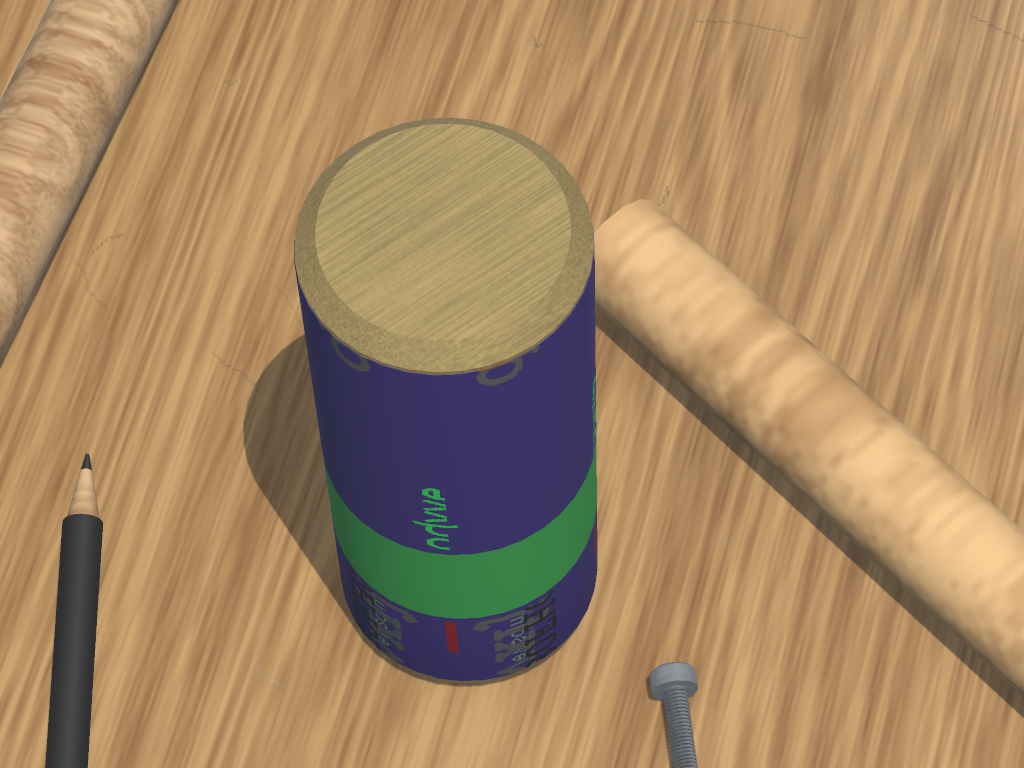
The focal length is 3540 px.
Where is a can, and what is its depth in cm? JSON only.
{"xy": [455, 392], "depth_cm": 61.8}
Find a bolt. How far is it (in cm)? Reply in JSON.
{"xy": [675, 698], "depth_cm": 71.5}
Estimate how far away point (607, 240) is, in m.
0.749
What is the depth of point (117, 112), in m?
0.782
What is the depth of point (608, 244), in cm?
74.9
